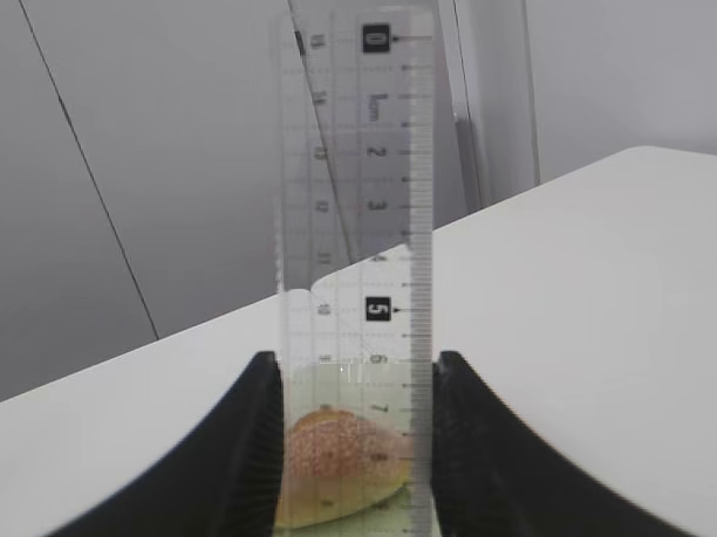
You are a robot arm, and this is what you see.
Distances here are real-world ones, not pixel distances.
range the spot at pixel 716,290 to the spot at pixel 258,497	0.594 meters.
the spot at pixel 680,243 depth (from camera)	0.658 meters.
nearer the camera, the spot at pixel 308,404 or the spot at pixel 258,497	The spot at pixel 258,497.
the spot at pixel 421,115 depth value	0.112 meters.
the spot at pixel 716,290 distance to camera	0.564 meters.
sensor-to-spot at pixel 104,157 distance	1.002 meters.
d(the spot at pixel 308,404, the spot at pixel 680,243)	0.659 meters.
